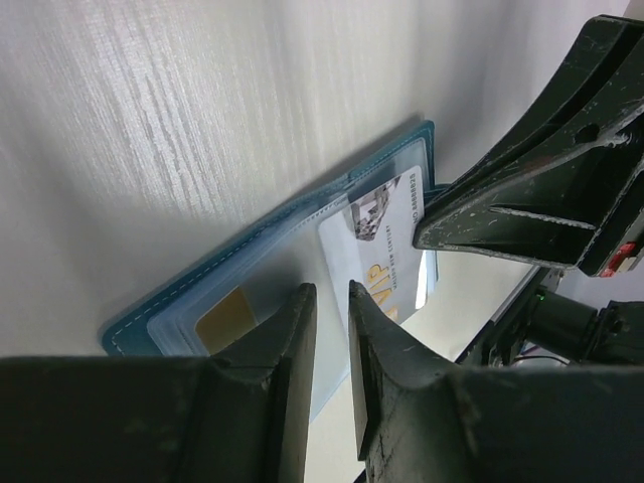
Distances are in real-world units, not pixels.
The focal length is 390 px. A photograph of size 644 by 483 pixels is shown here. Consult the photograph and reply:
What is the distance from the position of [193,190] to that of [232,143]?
19mm

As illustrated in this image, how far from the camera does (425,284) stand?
21.0 cm

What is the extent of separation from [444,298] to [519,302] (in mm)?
185

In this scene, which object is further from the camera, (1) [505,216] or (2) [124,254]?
(1) [505,216]

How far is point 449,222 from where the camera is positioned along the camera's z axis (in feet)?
0.583

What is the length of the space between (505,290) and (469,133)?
0.218 m

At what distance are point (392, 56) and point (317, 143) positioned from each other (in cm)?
5.2

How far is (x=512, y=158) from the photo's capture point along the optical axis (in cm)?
17.6

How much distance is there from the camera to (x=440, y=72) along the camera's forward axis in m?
0.187

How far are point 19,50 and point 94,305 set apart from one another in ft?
0.205

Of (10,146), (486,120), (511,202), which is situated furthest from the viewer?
(486,120)

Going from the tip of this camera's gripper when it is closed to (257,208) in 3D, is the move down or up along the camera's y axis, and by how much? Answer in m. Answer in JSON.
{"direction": "up", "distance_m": 0.031}

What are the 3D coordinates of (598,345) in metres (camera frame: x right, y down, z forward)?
(0.264, 0.101, 0.378)

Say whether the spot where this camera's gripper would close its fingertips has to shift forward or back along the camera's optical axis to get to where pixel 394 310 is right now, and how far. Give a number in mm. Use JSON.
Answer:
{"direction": "forward", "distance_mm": 48}

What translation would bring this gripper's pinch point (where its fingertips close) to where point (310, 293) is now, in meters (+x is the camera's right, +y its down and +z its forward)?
(-0.007, -0.002, -0.017)

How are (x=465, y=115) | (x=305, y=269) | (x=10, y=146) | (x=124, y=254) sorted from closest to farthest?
(x=10, y=146) < (x=124, y=254) < (x=305, y=269) < (x=465, y=115)

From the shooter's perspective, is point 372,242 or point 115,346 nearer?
point 115,346

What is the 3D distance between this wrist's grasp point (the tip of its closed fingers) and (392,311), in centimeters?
5.9

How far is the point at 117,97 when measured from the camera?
0.309 feet

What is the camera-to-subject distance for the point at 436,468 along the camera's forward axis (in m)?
0.036

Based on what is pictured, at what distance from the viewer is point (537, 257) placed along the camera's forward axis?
190 millimetres

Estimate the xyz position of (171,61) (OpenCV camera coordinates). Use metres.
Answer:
(-0.040, -0.046, 0.100)

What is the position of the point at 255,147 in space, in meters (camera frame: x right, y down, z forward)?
(-0.023, -0.031, 0.127)

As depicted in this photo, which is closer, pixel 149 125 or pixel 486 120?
pixel 149 125

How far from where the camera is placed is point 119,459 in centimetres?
3.0

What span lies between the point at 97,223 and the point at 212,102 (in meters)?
0.046

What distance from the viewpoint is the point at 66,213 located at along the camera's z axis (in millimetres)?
95
